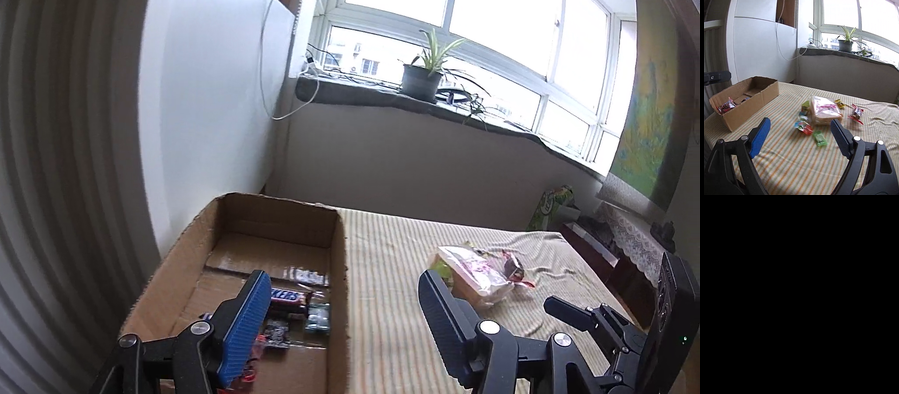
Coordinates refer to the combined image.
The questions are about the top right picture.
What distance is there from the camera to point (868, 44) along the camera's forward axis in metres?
1.01

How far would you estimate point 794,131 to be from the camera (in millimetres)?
222

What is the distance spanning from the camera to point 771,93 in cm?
32.6

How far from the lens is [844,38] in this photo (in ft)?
2.10

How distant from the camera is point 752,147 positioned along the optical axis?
0.199 ft

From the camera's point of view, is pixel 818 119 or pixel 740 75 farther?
pixel 740 75

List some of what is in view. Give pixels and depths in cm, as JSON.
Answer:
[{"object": "yellow packet", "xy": [839, 103], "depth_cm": 32.0}, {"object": "potted plant", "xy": [845, 41], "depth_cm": 63.6}, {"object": "red snack bag", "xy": [726, 106], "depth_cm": 25.0}, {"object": "green packet", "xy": [820, 138], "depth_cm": 20.0}, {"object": "box", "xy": [746, 105], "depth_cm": 22.7}, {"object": "bagged sandwich", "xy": [824, 111], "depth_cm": 23.5}]

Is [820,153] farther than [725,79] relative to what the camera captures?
Yes

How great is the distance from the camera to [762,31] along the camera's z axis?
0.39 metres

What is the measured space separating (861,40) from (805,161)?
5.448 ft

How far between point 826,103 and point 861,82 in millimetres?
615

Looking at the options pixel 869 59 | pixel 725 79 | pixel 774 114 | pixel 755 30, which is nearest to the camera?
pixel 725 79

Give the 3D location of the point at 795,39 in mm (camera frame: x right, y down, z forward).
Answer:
(-55, -528, 731)

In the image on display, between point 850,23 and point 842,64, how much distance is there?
3.411ft

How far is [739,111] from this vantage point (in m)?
0.20

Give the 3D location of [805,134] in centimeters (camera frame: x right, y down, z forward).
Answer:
(1.0, 9.1, 21.5)

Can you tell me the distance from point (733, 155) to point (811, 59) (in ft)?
2.75

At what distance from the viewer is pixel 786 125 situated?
9.36 inches
